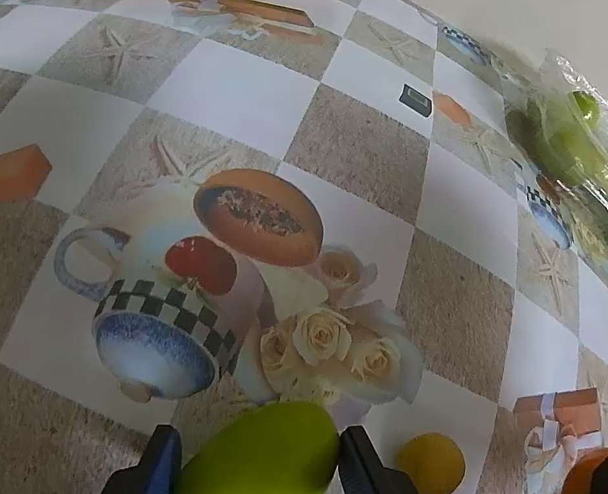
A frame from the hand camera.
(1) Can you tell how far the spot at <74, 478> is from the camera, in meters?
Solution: 0.096
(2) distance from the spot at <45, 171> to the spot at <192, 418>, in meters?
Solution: 0.115
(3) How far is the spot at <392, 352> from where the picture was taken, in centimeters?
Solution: 15.2
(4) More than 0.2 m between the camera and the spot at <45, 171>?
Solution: no
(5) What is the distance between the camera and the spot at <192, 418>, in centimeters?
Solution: 11.8
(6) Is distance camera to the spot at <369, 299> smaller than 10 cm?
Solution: no
